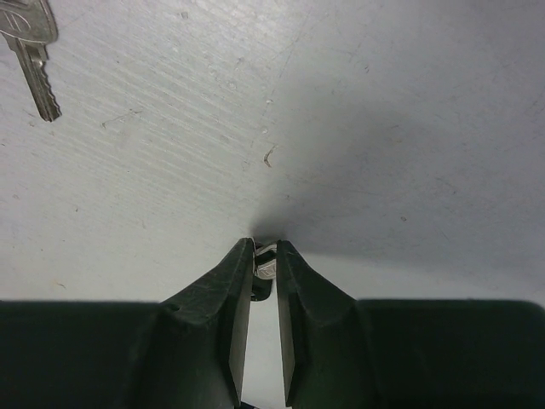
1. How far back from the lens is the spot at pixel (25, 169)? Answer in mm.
The estimated depth of the spot at pixel (25, 169) from the camera is 161 mm.
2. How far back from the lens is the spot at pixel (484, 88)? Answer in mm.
The estimated depth of the spot at pixel (484, 88) from the camera is 86 mm.
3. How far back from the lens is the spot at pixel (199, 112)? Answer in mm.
The estimated depth of the spot at pixel (199, 112) from the camera is 113 mm.
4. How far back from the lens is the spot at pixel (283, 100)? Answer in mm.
The estimated depth of the spot at pixel (283, 100) from the camera is 103 mm.
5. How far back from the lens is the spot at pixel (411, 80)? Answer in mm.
The estimated depth of the spot at pixel (411, 80) from the camera is 89 mm.
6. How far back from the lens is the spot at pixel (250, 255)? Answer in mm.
The estimated depth of the spot at pixel (250, 255) from the camera is 131 mm.
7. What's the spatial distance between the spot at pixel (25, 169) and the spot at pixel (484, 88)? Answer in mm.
A string stretched from the spot at pixel (25, 169) to the spot at pixel (484, 88) would measure 191 mm.
